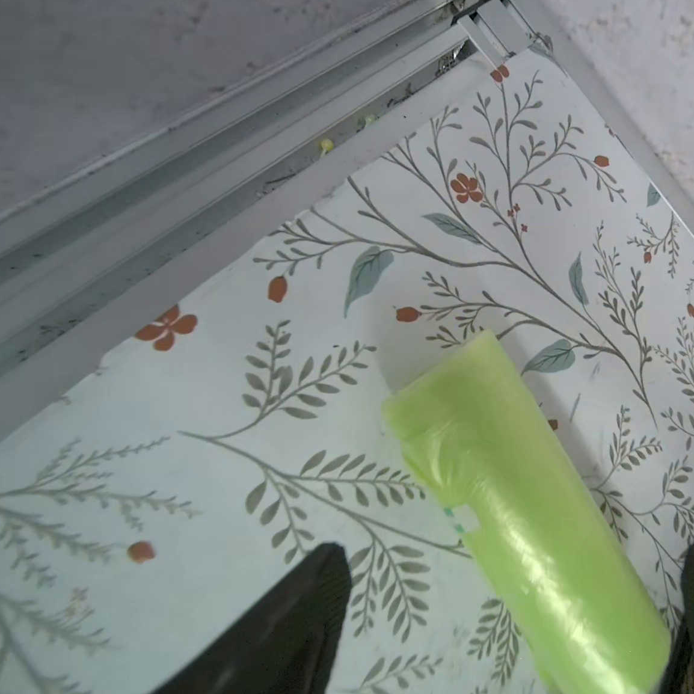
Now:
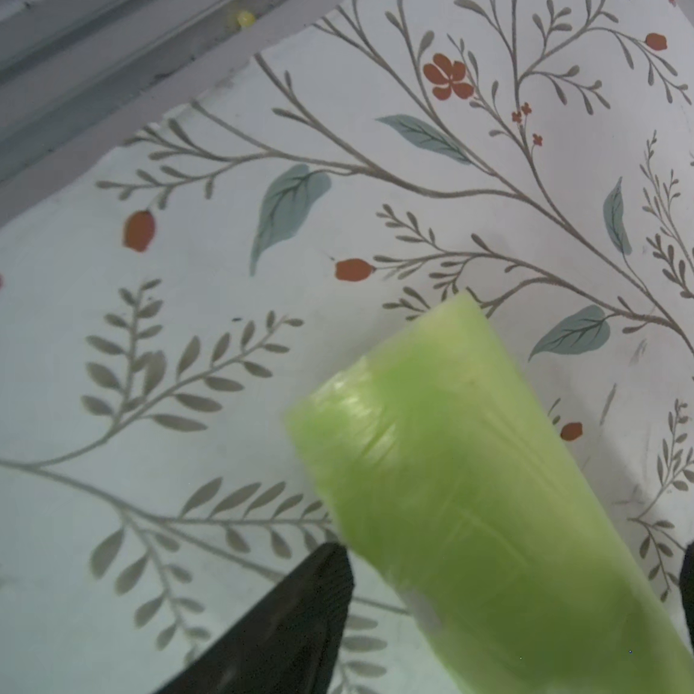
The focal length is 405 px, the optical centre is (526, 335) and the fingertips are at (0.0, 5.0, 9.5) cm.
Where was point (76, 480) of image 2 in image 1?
[238, 449]
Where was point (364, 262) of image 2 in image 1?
[414, 309]
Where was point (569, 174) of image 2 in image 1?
[545, 250]
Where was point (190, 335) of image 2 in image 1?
[307, 356]
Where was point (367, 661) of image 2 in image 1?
[416, 580]
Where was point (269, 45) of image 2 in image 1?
[356, 170]
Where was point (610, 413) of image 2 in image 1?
[576, 414]
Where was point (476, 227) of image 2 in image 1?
[485, 286]
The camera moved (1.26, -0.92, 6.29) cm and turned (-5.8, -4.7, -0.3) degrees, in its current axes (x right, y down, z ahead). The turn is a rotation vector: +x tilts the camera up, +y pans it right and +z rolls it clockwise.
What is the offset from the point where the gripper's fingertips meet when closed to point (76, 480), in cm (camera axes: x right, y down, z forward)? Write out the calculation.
In image 1: (238, 449)
Lens distortion: small
Corrected for the turn = (238, 449) rotated by (5.8, 4.7, 0.3) degrees = (290, 400)
Shift in x = 290 − 76 = 214 px
Pixels from centre = 290 − 526 = -236 px
Depth = (focal length × move right − pixels from centre × move ahead) / shift = (405 × 1.26 − (-236) × 6.29) / 214 = (510.3 − (-1484.44)) / 214 = 1994.74 / 214 = 9.3 cm
Right of the camera = (x − centre x) × depth / focal length = (76 − 526) × 9.3 / 405 = -10.3 cm
Down from the camera = (y − centre y) × depth / focal length = (480 − 335) × 9.3 / 405 = 3.3 cm
From the fingertips = (right, down, depth) − fingertips = (-10.3, 3.3, 9.3) − (0.0, 5.0, 9.5) = (-10.3, -1.7, -0.2) cm
Between the fingers? no
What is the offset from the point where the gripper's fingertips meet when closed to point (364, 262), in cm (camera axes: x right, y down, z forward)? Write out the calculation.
In image 1: (414, 309)
Lens distortion: small
Corrected for the turn = (414, 309) rotated by (5.8, 4.7, 0.3) degrees = (448, 268)
Shift in x = 448 − 364 = 84 px
Pixels from centre = 448 − 526 = -78 px
Depth = (focal length × move right − pixels from centre × move ahead) / shift = (405 × 1.26 − (-78) × 6.29) / 84 = (510.3 − (-490.62)) / 84 = 1000.92 / 84 = 11.9 cm
Right of the camera ≈ -4.7 cm
Down from the camera ≈ -2.0 cm
From the fingertips = (right, down, depth) − fingertips = (-4.7, -2.0, 11.9) − (0.0, 5.0, 9.5) = (-4.7, -7.0, 2.4) cm
Between the fingers? no
